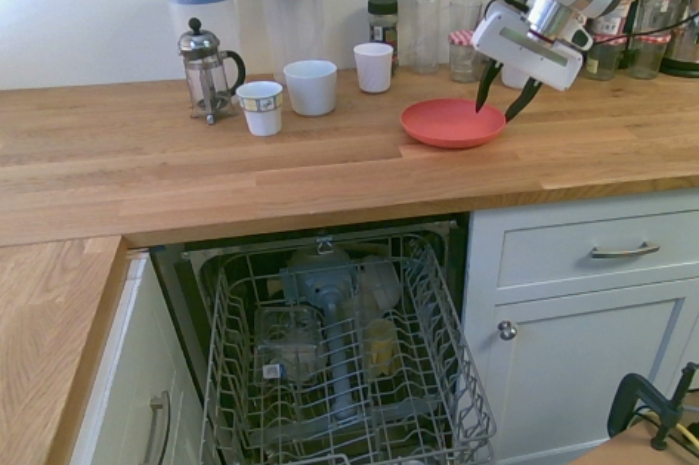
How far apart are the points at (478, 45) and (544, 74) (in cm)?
13.5
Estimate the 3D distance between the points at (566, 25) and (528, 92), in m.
0.131
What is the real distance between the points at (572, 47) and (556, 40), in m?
0.031
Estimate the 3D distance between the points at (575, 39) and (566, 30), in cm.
2.7
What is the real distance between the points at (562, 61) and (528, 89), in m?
0.073
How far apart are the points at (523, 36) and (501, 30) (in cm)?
4.1
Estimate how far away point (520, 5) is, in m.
0.964
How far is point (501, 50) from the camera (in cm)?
99.4
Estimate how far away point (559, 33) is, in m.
0.963
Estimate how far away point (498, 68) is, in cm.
102.0
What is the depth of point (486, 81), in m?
1.032
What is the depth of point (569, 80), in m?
1.038
